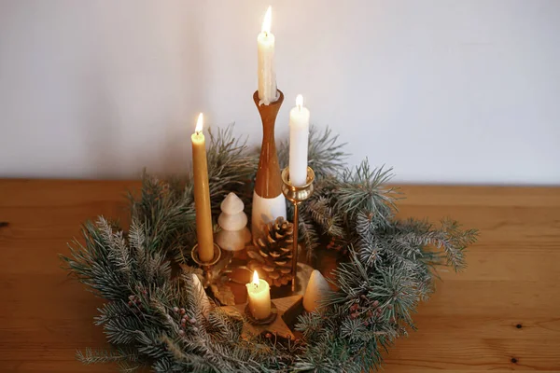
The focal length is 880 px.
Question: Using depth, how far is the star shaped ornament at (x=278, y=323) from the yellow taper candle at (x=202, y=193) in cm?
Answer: About 19.6 cm, straight-line.

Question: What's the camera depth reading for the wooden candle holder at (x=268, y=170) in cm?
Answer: Approximately 120.4 cm.

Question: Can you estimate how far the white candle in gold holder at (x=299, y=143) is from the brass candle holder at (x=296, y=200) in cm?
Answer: That's roughly 8.2 cm.

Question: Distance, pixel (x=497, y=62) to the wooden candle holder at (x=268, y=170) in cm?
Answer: Close to 38.0 cm.

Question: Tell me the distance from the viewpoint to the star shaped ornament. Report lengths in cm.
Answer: It's 114.4 cm away.

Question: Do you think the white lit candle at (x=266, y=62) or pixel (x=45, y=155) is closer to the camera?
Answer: The nearer one is the white lit candle at (x=266, y=62).

